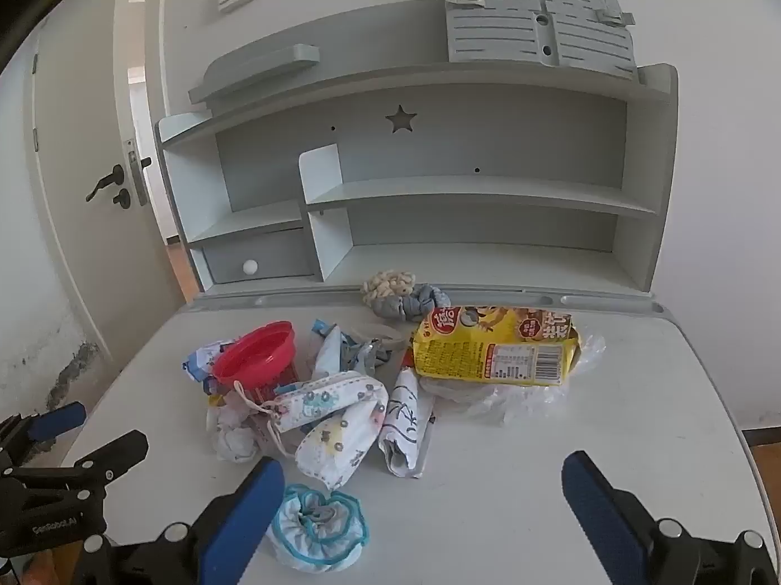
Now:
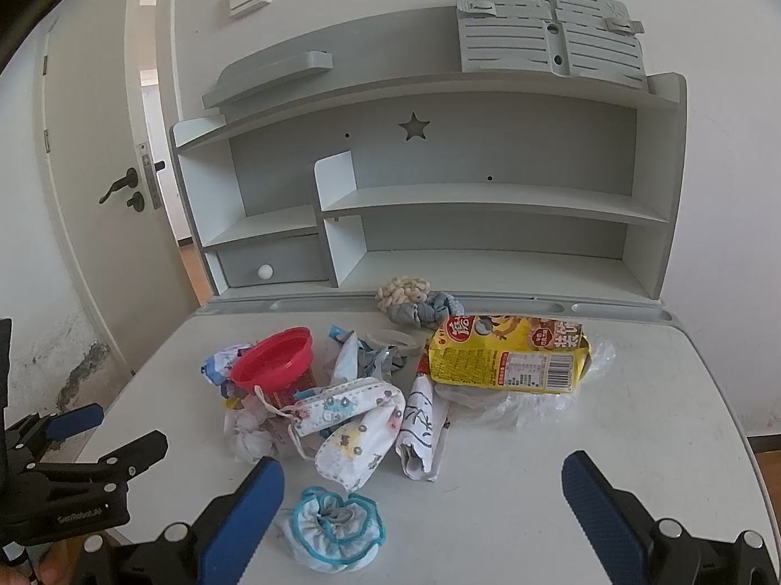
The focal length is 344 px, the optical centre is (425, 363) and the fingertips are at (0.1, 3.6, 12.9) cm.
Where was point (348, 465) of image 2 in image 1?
[330, 461]
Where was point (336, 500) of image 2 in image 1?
[318, 498]
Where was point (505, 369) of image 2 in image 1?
[491, 362]
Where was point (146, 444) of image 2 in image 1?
[126, 445]
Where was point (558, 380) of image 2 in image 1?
[546, 372]
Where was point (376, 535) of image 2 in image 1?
[359, 534]
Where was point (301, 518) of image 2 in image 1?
[282, 517]
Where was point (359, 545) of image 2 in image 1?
[342, 544]
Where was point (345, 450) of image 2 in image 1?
[326, 446]
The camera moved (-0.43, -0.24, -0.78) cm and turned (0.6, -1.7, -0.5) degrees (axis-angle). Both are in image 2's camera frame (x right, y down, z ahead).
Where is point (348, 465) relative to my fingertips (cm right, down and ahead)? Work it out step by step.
Same point in image 1: (330, 461)
Lens distortion: small
Corrected for the turn = (330, 461) rotated by (-0.6, 1.7, 0.5) degrees = (340, 463)
Disparity in x = 340 − 348 = -8 px, too small to triangulate
Estimated depth ≈ 20.5 cm
Right of the camera ≈ -4.8 cm
Down from the camera ≈ 6.4 cm
From the fingertips = (right, down, depth) − fingertips = (-4.8, 6.4, 20.5) − (0.1, 3.6, 12.9) = (-4.9, 2.8, 7.6) cm
Is that point where the fingertips would close? no
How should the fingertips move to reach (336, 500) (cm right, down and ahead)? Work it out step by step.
Same point in image 1: (318, 498)
Lens distortion: too large to triangulate
Estimated depth ≈ 21.1 cm
Right of the camera ≈ -5.9 cm
Down from the camera ≈ 9.1 cm
From the fingertips = (right, down, depth) − fingertips = (-5.9, 9.1, 21.1) − (0.1, 3.6, 12.9) = (-6.0, 5.5, 8.2) cm
Is that point where the fingertips would close? no
